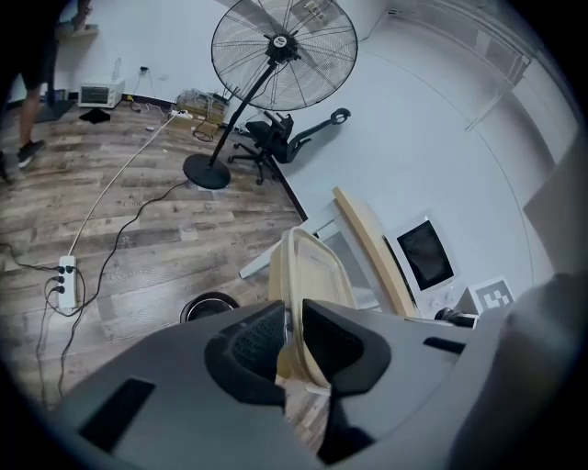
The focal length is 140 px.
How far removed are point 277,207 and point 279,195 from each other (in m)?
0.255

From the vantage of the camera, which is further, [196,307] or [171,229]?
[171,229]

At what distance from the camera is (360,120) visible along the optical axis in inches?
51.06

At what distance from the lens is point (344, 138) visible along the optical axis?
144.0 cm

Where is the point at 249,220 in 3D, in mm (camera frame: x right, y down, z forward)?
(-383, -105, 1195)

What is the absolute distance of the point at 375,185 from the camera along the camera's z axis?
1.346m

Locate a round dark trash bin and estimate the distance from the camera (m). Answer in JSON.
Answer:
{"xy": [209, 305], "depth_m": 0.501}

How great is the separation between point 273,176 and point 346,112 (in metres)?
1.260

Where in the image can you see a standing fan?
[284, 55]

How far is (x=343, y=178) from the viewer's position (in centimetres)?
154.4

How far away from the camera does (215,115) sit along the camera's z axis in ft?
4.384

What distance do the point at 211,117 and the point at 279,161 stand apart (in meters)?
1.096

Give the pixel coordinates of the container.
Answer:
(307,271)

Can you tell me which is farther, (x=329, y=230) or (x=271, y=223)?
(x=329, y=230)

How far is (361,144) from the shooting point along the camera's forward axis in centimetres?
135.1

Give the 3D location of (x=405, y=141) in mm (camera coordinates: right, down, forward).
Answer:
(1174, -953, 1077)

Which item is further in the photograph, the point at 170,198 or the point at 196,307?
the point at 170,198

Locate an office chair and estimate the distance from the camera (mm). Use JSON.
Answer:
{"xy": [277, 138], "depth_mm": 1356}

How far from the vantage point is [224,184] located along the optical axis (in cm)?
117.0

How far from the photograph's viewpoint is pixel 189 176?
92.7cm

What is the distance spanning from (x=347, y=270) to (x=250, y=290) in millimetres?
1178
